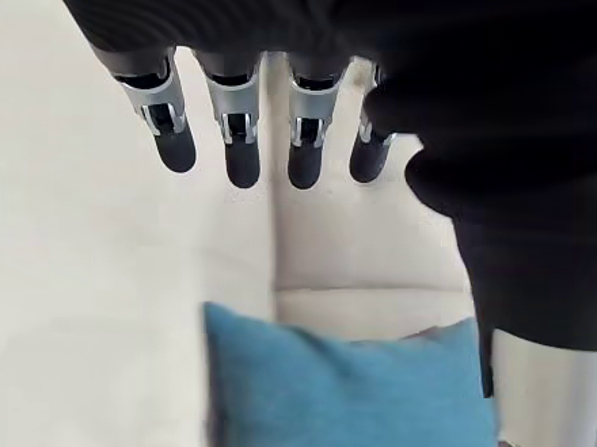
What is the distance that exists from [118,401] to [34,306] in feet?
0.280

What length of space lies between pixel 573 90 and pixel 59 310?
0.283 meters

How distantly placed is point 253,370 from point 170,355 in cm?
8.1

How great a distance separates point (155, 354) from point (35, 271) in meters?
0.106

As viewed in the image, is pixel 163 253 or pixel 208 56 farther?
pixel 163 253

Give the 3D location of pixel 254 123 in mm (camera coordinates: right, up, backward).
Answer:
(-19, 43, -181)

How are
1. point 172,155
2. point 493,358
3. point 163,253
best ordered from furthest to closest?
point 163,253
point 172,155
point 493,358

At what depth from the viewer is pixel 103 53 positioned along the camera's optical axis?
0.104 meters

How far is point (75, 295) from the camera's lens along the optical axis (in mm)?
268

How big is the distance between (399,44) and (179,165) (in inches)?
5.44

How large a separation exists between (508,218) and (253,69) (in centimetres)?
11.4

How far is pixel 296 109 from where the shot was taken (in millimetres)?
167

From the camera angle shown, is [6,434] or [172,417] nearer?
[6,434]

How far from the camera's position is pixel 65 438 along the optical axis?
24.6 cm

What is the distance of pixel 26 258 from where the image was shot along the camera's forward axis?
0.812 ft

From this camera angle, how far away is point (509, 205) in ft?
0.200

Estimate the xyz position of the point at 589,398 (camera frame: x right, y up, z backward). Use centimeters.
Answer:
(5.6, -3.4, -7.4)

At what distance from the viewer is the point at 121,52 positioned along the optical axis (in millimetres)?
101

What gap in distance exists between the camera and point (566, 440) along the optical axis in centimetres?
8.2

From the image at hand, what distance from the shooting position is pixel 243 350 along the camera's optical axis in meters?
0.381

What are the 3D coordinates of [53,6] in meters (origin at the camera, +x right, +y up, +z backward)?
(-0.160, 0.143, -0.285)

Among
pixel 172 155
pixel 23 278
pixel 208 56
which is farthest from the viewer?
pixel 23 278

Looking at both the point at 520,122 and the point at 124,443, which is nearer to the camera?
the point at 520,122
